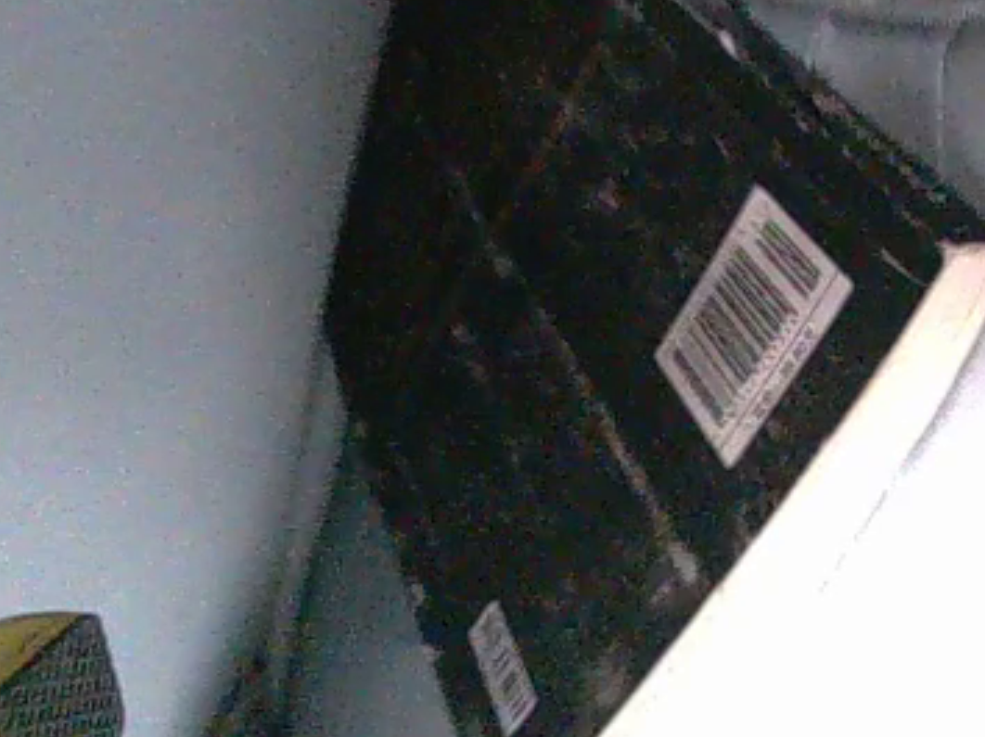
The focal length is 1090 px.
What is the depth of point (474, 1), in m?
0.27
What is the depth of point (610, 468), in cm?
19.4
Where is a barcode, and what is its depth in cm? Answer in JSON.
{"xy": [491, 641], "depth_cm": 21.2}
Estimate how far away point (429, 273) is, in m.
0.27
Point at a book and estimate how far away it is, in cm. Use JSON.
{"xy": [658, 312], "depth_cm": 19.3}
